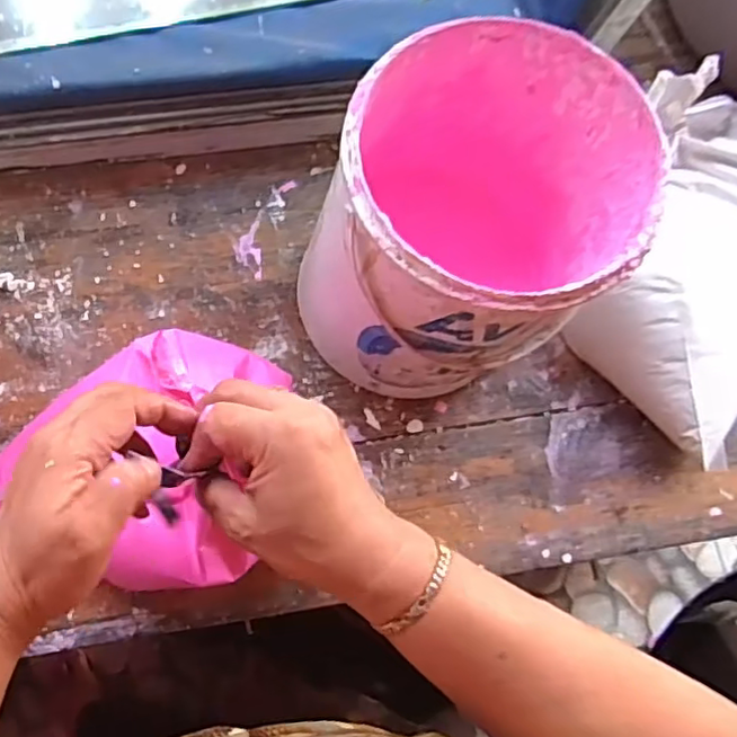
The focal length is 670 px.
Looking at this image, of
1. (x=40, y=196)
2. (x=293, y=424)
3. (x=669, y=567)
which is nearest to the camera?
(x=293, y=424)

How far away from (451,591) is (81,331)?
0.35m

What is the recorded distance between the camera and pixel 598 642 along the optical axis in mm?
326

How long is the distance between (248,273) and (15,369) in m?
0.20

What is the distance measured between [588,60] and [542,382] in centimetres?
23.1

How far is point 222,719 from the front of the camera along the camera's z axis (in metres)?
1.01

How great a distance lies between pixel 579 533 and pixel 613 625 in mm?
806

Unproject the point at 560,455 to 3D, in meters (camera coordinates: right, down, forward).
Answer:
(0.139, 0.073, 0.572)

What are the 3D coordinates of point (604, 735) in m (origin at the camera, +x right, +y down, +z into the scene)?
(0.096, 0.158, 0.304)

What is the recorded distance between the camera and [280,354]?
54.0 cm

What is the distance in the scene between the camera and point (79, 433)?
287 mm

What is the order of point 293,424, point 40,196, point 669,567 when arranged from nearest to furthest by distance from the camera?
point 293,424 < point 40,196 < point 669,567

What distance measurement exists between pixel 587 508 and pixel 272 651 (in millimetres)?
661

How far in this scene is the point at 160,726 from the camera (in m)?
0.99

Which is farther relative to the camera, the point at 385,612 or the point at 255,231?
the point at 255,231

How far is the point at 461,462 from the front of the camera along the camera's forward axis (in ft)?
1.80

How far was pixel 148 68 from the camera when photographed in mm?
518

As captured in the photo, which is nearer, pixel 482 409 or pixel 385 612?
pixel 385 612

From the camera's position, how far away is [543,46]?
1.488 ft

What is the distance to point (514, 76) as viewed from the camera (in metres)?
0.47

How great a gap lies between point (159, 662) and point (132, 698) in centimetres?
7.2

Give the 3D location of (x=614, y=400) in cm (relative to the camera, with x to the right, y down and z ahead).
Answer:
(18.1, 3.1, 59.4)
